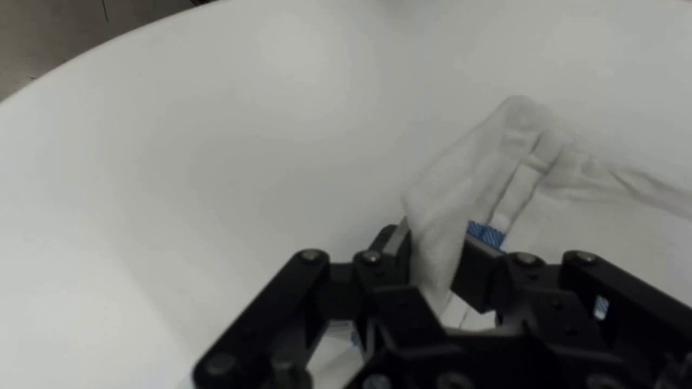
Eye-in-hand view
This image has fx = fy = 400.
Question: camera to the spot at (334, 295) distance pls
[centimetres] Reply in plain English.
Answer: Seen from the camera, the spot at (334, 295) lies at a depth of 11.2 cm.

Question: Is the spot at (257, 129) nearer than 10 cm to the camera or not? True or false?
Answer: false

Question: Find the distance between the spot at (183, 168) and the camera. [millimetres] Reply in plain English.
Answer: The distance between the lens and the spot at (183, 168) is 232 mm.

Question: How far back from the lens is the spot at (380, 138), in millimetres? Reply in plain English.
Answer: The range from the camera to the spot at (380, 138) is 221 mm.

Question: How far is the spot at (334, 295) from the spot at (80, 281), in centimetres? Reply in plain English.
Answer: Going straight from the spot at (334, 295) to the spot at (80, 281) covers 20.0 cm.

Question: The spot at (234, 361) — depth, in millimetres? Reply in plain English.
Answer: In this image, the depth of the spot at (234, 361) is roughly 85 mm.

